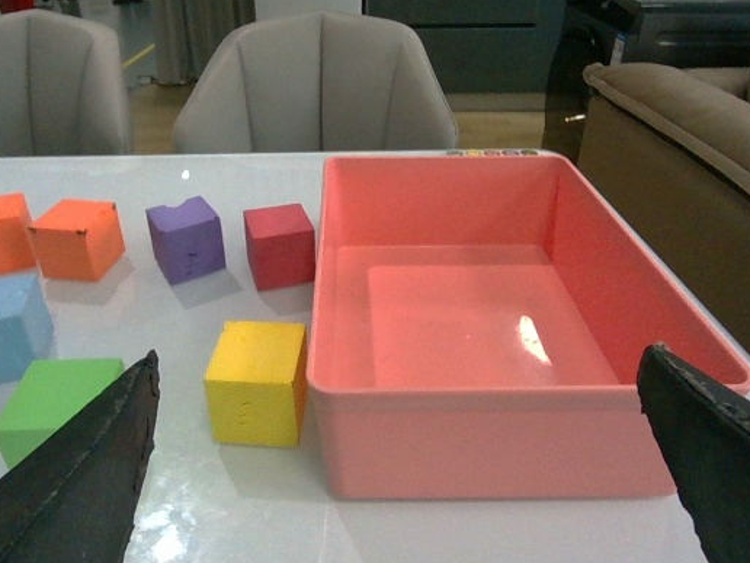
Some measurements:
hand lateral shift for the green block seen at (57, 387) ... left: 0.183 m
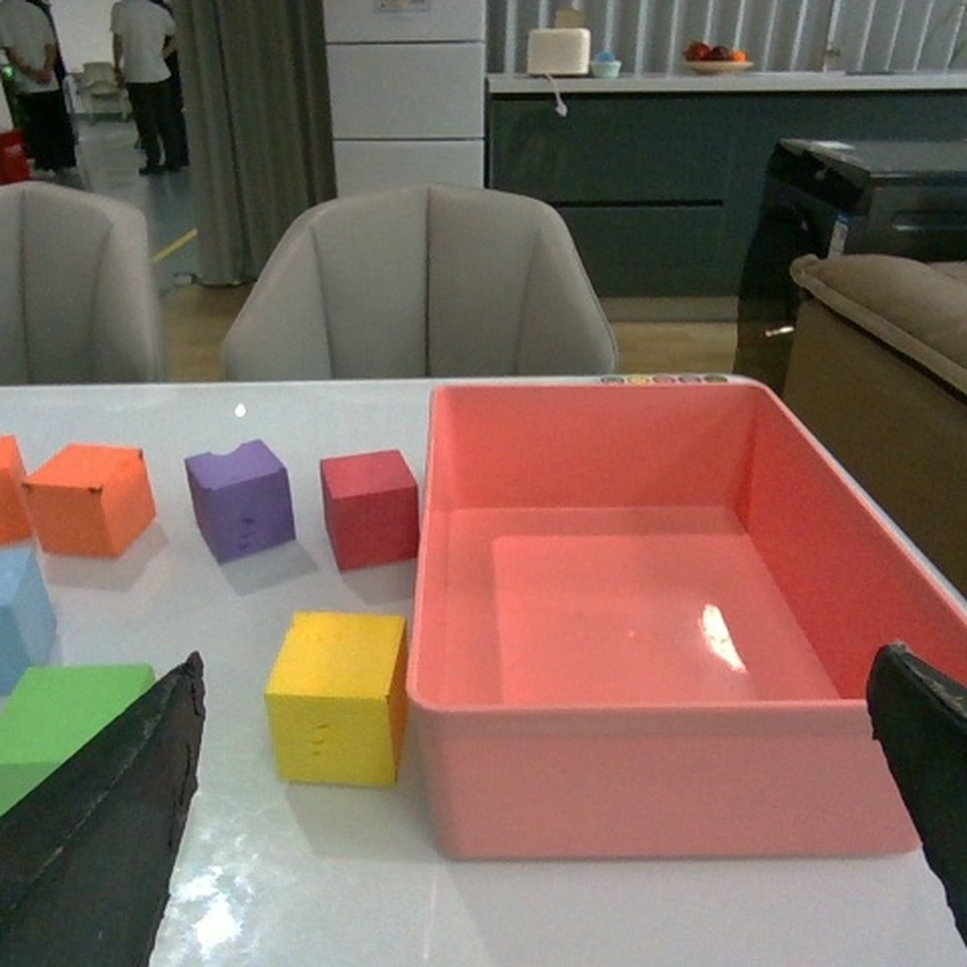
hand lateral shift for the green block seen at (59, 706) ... left: 0.185 m
